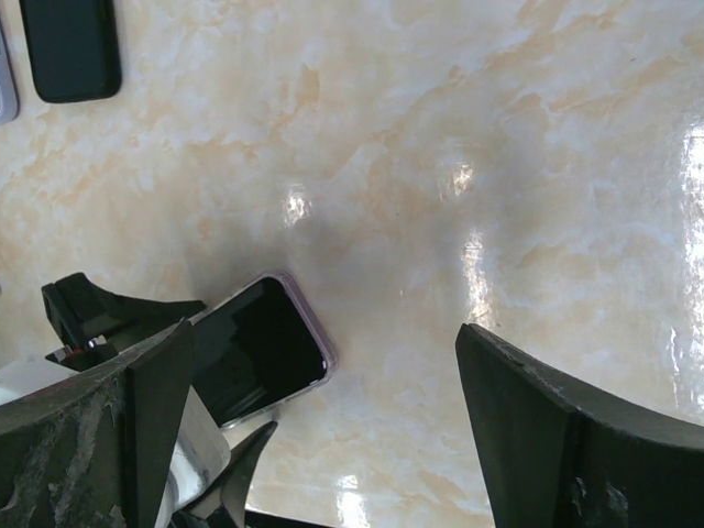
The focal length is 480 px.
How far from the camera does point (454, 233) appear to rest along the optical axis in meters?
0.24

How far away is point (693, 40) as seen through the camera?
19.0 cm

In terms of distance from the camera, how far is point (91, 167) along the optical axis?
0.33 m

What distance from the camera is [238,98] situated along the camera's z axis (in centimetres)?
27.5

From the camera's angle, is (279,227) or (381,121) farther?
(279,227)

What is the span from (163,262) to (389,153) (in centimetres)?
17.8

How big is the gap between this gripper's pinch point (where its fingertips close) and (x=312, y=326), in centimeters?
13.0

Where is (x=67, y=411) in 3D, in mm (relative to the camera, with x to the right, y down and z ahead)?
(-47, 25, 77)

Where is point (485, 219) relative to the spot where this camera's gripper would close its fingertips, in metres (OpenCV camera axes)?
(0.074, -0.043, 0.087)

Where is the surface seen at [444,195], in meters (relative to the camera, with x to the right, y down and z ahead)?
(0.046, -0.034, 0.241)

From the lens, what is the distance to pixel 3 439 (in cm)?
6.1

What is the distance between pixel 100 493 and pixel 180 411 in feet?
0.15

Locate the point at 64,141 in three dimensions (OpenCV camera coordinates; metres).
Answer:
(-0.210, -0.089, 0.338)

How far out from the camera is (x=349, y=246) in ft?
0.88

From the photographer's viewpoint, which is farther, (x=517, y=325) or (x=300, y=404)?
(x=300, y=404)

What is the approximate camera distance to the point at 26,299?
15.63 inches

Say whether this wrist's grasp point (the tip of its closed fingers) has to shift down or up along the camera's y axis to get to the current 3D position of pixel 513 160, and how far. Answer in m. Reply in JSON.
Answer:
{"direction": "up", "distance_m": 0.070}

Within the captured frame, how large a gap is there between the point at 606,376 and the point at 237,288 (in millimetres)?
212

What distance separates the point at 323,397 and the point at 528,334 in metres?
0.13

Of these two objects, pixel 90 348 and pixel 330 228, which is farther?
pixel 330 228

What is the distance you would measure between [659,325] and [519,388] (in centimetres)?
15.4

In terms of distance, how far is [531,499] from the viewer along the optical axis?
95 mm

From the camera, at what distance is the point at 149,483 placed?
0.11m

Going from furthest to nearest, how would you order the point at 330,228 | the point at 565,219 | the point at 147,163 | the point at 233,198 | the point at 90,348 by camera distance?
the point at 147,163 > the point at 233,198 > the point at 330,228 > the point at 565,219 > the point at 90,348

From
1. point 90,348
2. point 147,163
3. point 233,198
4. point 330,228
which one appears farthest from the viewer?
point 147,163

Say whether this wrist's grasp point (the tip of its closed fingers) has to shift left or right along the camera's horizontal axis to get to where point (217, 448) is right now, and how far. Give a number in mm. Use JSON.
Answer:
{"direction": "left", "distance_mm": 36}

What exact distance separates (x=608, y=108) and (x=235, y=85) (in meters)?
0.19
